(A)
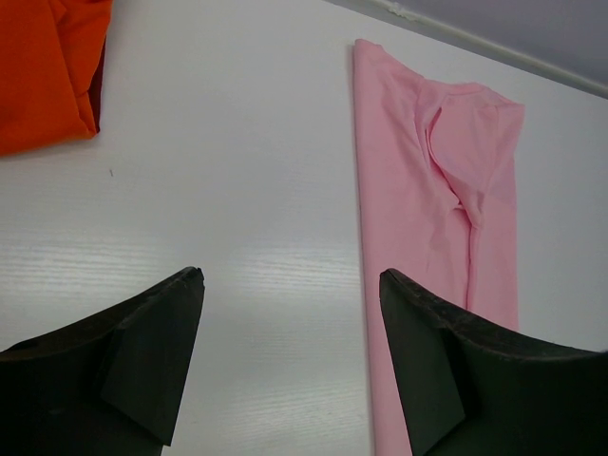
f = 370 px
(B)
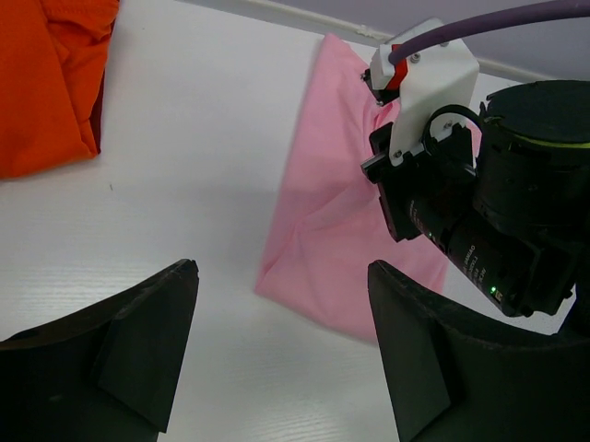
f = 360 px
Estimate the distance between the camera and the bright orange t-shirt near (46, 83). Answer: From the viewpoint of this photo, the bright orange t-shirt near (46, 83) is 31.1 cm away.
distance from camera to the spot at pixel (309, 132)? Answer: The depth of the spot at pixel (309, 132) is 44.4 cm.
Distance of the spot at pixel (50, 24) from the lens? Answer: Along the camera's viewing axis, the spot at pixel (50, 24) is 32.6 cm out.
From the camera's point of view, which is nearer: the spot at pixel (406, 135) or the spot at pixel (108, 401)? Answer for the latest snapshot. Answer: Depth-wise, of the spot at pixel (406, 135) and the spot at pixel (108, 401), the nearer is the spot at pixel (108, 401).
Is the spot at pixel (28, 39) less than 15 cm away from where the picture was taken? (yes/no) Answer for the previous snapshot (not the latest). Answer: no
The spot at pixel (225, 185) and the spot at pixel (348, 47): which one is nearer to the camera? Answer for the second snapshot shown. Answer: Of the spot at pixel (348, 47) and the spot at pixel (225, 185), the one nearer the lens is the spot at pixel (225, 185).
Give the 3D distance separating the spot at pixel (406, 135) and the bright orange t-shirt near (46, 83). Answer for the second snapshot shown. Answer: The bright orange t-shirt near (46, 83) lies at a distance from the spot at pixel (406, 135) of about 30.7 cm.
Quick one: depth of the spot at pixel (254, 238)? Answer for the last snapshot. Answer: Seen from the camera, the spot at pixel (254, 238) lies at a depth of 39.0 cm.
